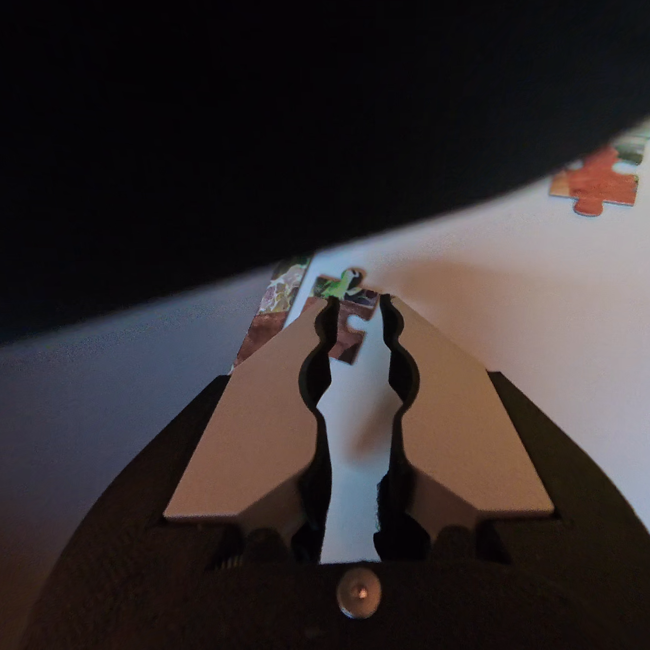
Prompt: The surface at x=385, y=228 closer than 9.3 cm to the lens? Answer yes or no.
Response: No

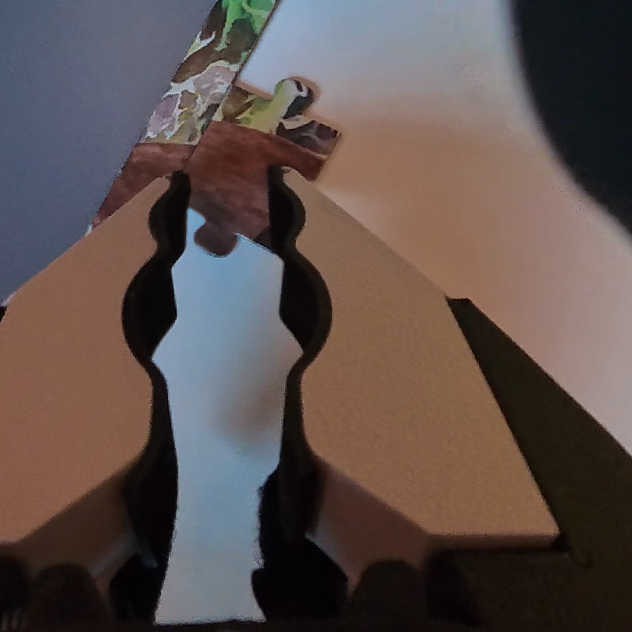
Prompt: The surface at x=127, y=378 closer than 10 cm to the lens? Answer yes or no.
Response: Yes

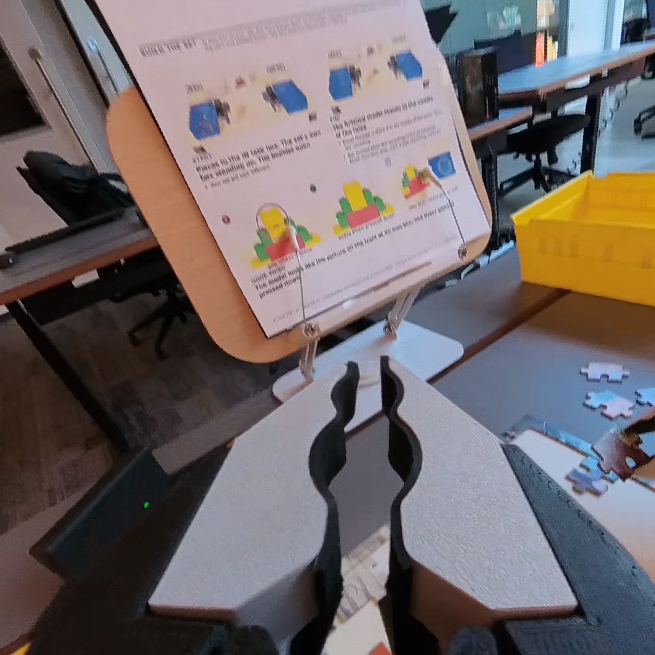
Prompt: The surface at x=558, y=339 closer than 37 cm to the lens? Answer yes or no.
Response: No

